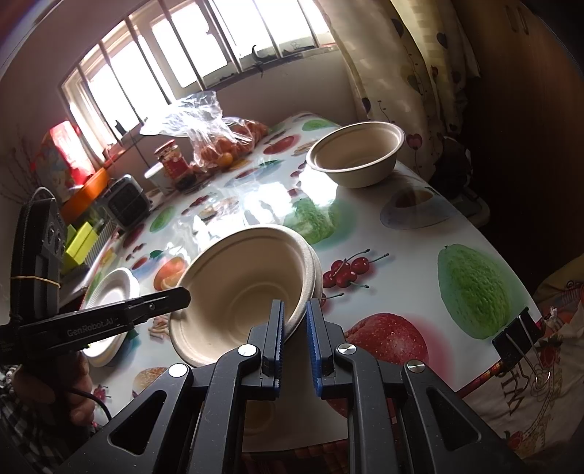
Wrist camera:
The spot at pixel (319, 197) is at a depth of 0.29m.
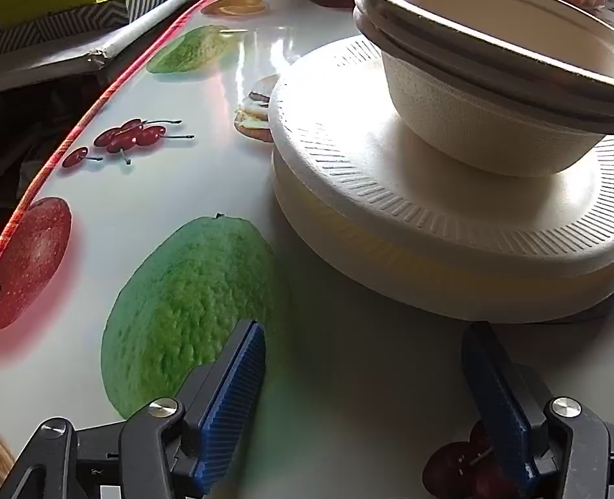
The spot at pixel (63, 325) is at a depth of 0.14m.
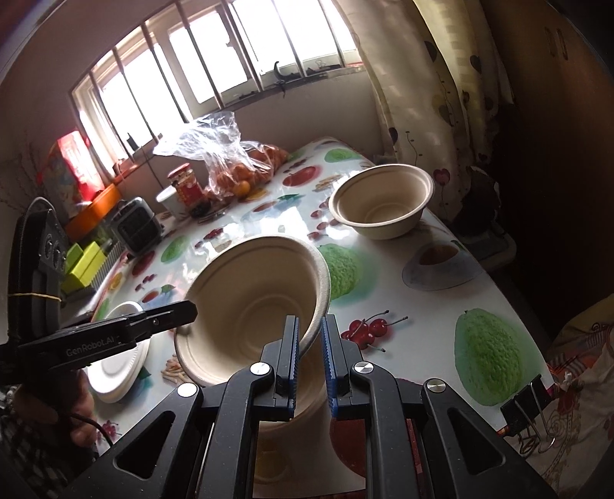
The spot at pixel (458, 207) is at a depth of 0.47m.
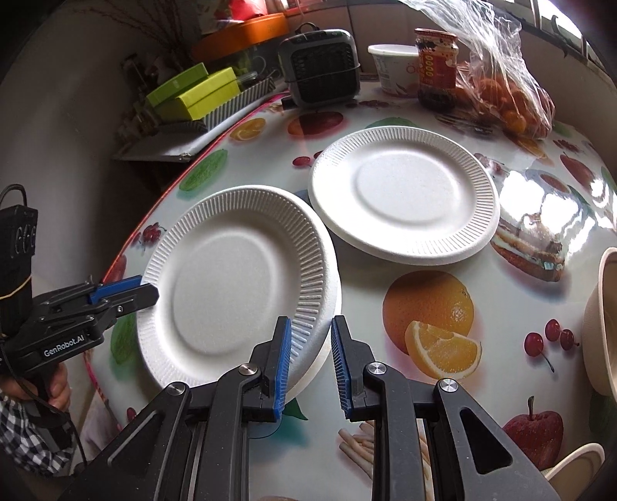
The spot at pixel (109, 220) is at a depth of 0.76m.
